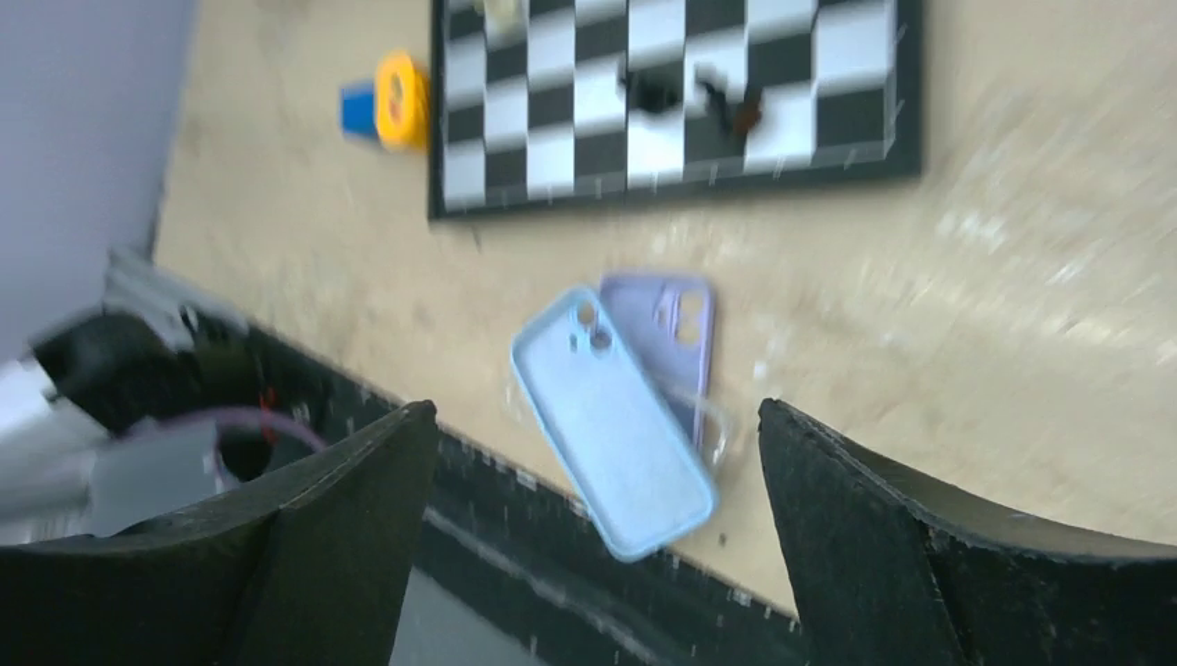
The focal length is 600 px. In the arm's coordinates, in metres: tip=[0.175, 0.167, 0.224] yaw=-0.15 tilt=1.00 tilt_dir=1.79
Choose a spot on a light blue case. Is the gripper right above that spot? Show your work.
Light blue case: pixel (619, 440)
Going straight down, the gripper lands at: (782, 420)
Gap right in the image ≈ -0.092 m
Gap up in the image ≈ -0.013 m
Image right, in the arm's axes = (cos(yaw), sin(yaw)) = (cos(-0.15), sin(-0.15)) = (0.989, -0.149)
Image up, in the arm's axes = (-sin(yaw), cos(yaw)) = (0.149, 0.989)
Move = gap right * image right + gap up * image up = -0.092 * (0.989, -0.149) + (-0.013) * (0.149, 0.989) = (-0.093, 0.001) m
Target = tip + move = (0.175, 0.167) + (-0.093, 0.001) = (0.082, 0.168) m
Length of the move = sqrt((-0.093)^2 + 0.001^2) = 0.093 m
Lined up (within 0.02 m)? 0.093 >= 0.02, so no
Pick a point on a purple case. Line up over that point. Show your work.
Purple case: pixel (643, 301)
Going straight down, the gripper lands at: (782, 420)
Gap right in the image ≈ -0.080 m
Gap up in the image ≈ 0.071 m
Image right, in the arm's axes = (cos(yaw), sin(yaw)) = (cos(-0.15), sin(-0.15)) = (0.989, -0.149)
Image up, in the arm's axes = (-sin(yaw), cos(yaw)) = (0.149, 0.989)
Move = gap right * image right + gap up * image up = -0.080 * (0.989, -0.149) + 0.071 * (0.149, 0.989) = (-0.069, 0.082) m
Target = tip + move = (0.175, 0.167) + (-0.069, 0.082) = (0.106, 0.249) m
Length of the move = sqrt((-0.069)^2 + 0.082^2) = 0.107 m
Lined up before moving (within 0.02 m)? 0.107 >= 0.02, so no
